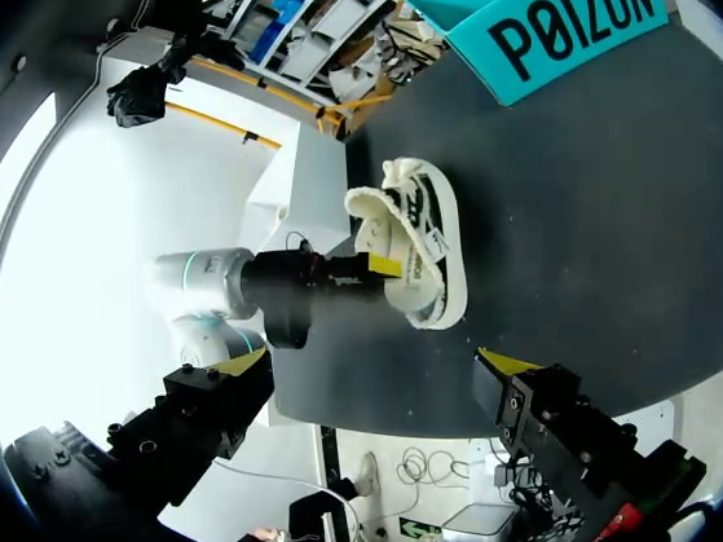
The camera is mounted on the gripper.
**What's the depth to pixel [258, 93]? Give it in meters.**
1.856 meters

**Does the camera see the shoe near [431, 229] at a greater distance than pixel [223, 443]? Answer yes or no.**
Yes

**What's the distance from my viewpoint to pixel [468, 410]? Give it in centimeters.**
28.0 centimeters

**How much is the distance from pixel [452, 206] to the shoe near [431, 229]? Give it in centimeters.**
6.0 centimeters

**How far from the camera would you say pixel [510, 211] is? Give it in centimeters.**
29.2 centimeters

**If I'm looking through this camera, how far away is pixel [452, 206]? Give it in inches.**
13.7 inches

